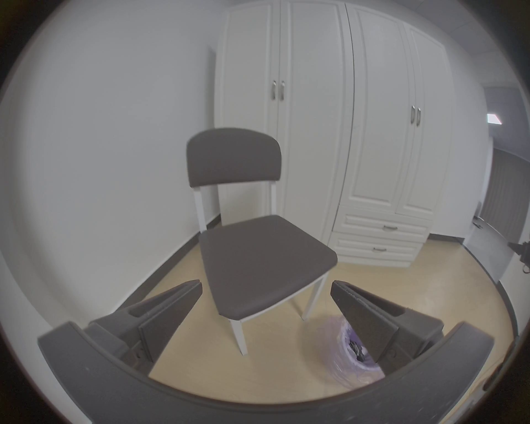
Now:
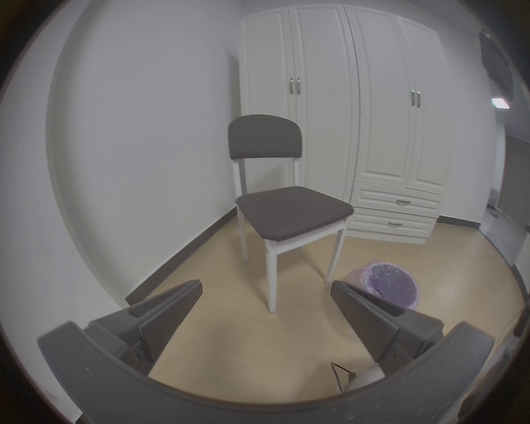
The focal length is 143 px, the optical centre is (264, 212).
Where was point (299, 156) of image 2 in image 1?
[277, 178]
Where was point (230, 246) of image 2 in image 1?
[200, 272]
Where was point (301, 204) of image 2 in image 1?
[275, 253]
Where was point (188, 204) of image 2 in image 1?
[151, 228]
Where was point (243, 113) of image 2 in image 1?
[215, 120]
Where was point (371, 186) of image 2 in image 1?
[358, 211]
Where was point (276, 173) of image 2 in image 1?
[252, 192]
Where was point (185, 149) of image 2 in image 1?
[146, 165]
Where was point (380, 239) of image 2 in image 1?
[362, 262]
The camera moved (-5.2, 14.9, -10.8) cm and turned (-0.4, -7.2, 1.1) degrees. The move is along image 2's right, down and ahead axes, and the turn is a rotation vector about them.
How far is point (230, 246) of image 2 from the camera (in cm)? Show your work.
Same point in image 1: (200, 272)
Lens distortion: too large to triangulate
Estimated depth: about 100.9 cm
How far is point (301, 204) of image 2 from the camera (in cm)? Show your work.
Same point in image 1: (275, 253)
Lens distortion: small
Without the rotation = (275, 253) rotated by (0.4, 7.2, -1.1) degrees = (294, 252)
Parallax in y = 252 - 204 = 48 px
Pixels from centre = 252 - 212 = 40 px
Depth = (focal length * move down - pixels from centre * move ahead) / parallax = (143 * 14.9 - 40 * (-10.8)) / 48 = (2130.7 - (-432)) / 48 = 2562.7 / 48 = 53.4 cm
